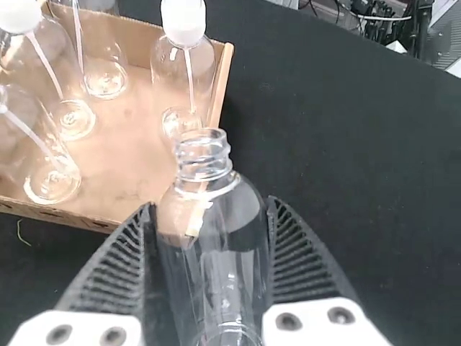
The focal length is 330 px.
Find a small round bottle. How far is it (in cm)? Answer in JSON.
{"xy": [183, 59], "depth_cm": 19.2}
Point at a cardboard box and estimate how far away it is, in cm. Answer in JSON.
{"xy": [125, 162], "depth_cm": 26.4}
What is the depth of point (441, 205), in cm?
29.3
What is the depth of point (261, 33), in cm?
34.6
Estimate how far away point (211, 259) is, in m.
0.114
